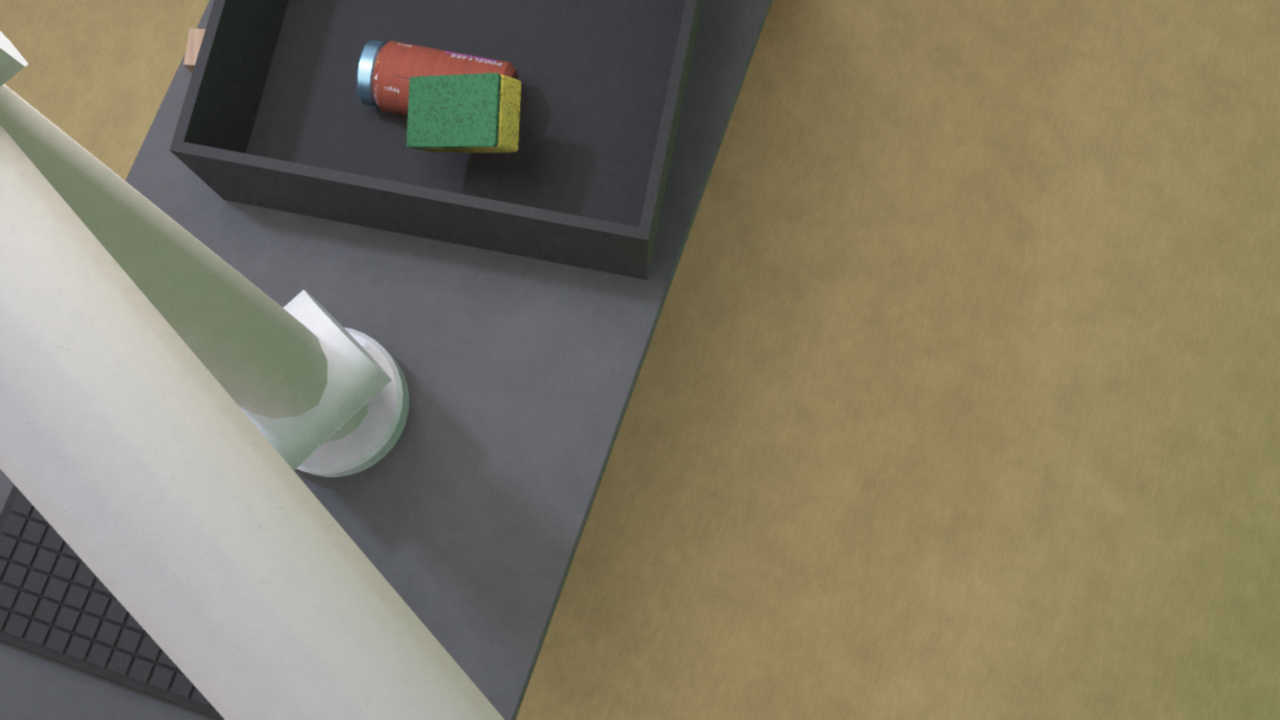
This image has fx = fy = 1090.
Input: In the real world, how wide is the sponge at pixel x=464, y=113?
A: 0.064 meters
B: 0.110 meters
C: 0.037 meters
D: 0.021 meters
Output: A
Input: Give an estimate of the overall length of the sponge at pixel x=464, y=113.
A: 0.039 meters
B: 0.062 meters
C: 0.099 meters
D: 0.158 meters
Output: C
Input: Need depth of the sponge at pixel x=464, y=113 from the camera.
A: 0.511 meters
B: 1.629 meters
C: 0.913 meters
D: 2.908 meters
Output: C
